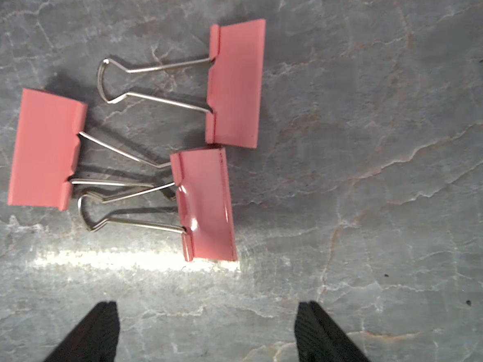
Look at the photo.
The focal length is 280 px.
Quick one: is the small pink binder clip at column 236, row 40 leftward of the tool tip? no
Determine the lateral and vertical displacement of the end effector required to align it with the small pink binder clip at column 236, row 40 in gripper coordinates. right: 0.013m, up: 0.078m
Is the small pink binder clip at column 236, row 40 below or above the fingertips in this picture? above
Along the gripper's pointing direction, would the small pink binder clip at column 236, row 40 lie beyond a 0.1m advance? no
